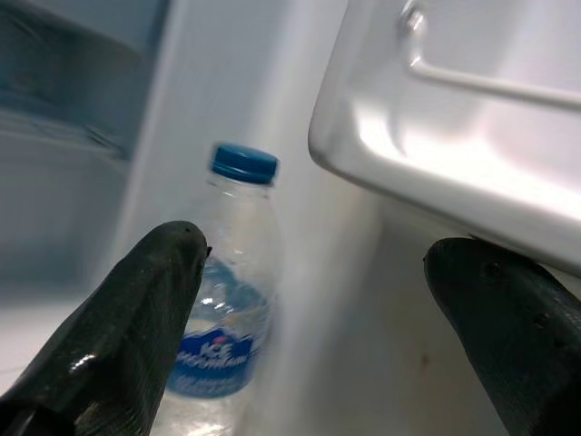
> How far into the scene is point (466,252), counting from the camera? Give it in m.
about 0.083 meters
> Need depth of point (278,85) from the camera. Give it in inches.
about 9.5 inches
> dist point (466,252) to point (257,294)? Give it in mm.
about 119 millimeters
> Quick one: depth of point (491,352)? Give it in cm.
about 7.5 centimeters
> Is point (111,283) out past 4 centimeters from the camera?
yes
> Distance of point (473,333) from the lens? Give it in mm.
about 81 millimeters
